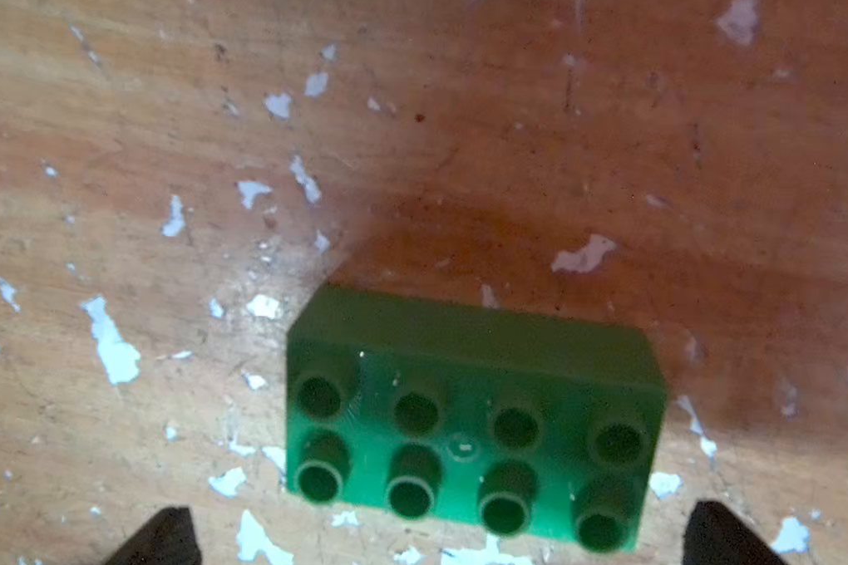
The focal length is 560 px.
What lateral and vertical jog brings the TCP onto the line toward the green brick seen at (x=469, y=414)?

right: 0.3 cm; up: 1.9 cm

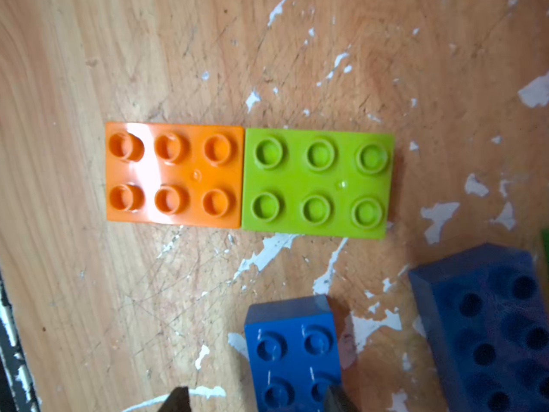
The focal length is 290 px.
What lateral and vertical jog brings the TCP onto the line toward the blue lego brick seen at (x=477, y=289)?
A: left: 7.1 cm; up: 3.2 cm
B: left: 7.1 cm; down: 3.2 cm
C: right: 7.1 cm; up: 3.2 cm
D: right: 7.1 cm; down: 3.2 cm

C

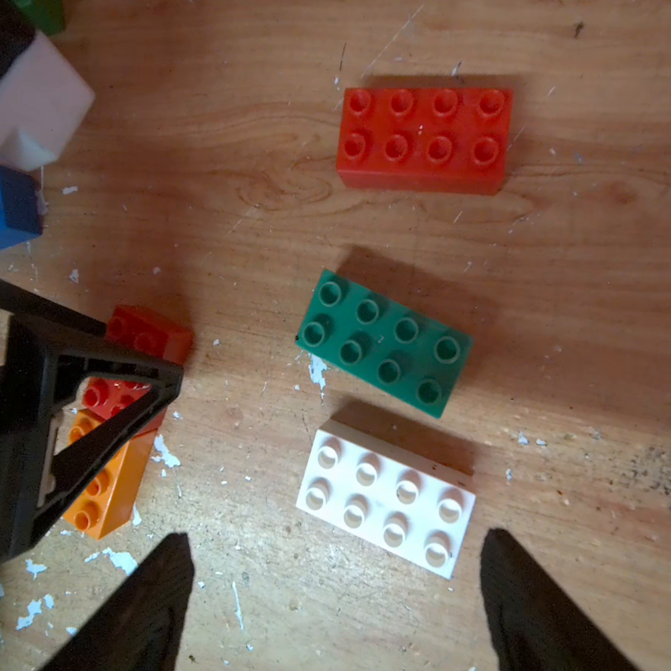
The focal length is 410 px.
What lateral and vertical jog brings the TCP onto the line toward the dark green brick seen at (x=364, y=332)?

right: 0.9 cm; up: 1.4 cm

